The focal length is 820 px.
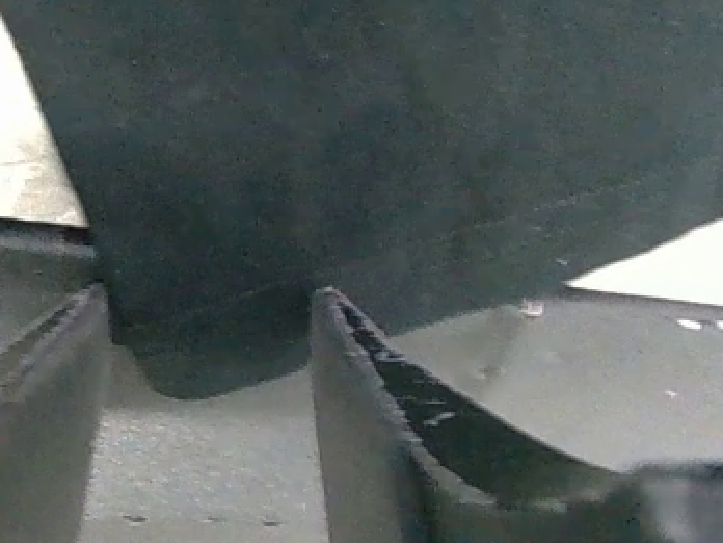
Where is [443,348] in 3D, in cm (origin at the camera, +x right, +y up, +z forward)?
(1.6, -1.5, 17.2)

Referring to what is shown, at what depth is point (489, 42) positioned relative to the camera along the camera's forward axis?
0.137m

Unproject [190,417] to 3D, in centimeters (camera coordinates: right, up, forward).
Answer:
(-3.5, -2.9, 16.3)

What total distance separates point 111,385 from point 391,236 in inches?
2.37

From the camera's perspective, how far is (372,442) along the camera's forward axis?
8.2cm

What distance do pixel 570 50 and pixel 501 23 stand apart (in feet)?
0.048

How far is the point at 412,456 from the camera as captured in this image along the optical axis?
78 mm

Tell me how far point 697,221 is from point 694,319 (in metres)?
0.026

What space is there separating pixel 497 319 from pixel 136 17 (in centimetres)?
9.5

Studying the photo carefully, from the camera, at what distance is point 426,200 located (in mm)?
151

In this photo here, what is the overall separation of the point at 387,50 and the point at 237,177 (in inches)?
1.27

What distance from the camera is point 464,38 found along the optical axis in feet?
0.445

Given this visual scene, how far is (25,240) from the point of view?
0.434 ft

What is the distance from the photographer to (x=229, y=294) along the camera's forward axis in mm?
146

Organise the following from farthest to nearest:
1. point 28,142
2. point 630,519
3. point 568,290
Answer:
point 568,290 → point 28,142 → point 630,519

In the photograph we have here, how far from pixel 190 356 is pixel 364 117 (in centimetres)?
5.4

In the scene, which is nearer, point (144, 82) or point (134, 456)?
point (144, 82)

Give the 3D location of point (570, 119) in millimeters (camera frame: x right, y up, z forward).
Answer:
(37, 27, 151)

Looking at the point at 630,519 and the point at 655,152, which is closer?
the point at 630,519

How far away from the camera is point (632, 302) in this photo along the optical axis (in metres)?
0.181

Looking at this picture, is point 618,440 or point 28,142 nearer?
point 28,142

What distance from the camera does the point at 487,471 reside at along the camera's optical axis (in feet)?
0.246

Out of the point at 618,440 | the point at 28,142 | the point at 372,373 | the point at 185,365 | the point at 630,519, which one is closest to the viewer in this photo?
the point at 630,519
